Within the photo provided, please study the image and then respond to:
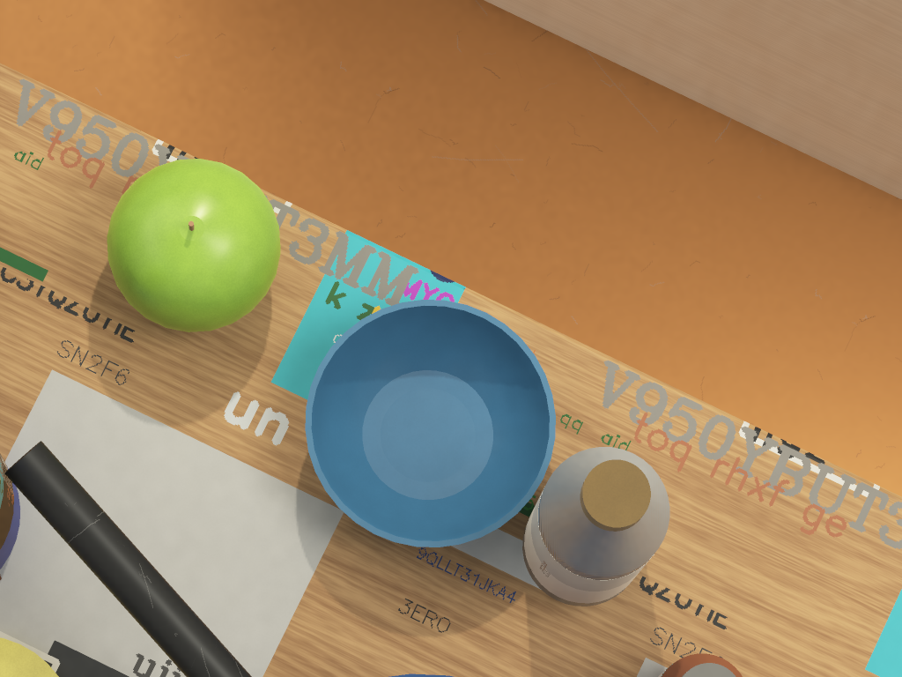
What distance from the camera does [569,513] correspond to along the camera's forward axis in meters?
1.560

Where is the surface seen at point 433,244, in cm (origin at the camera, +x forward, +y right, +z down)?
(242.9, -1.2, -6.5)

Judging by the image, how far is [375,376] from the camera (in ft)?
5.629

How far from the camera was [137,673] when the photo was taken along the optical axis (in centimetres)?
169.3

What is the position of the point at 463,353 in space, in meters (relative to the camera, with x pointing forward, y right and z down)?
(1.715, 0.006, 0.007)

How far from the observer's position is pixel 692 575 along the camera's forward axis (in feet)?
5.622

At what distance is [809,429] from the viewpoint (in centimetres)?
241.7

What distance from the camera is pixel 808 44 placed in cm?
222.6

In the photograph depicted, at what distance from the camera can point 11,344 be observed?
1.720 m

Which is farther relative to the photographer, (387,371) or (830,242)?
(830,242)

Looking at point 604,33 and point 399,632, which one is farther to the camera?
point 604,33

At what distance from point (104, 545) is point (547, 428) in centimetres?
23.8

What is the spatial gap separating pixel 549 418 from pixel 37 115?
11.78 inches

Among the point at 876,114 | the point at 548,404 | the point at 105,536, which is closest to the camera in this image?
the point at 105,536

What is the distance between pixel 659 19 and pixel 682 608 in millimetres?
700

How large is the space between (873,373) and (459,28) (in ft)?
1.234

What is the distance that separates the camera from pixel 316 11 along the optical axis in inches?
96.70
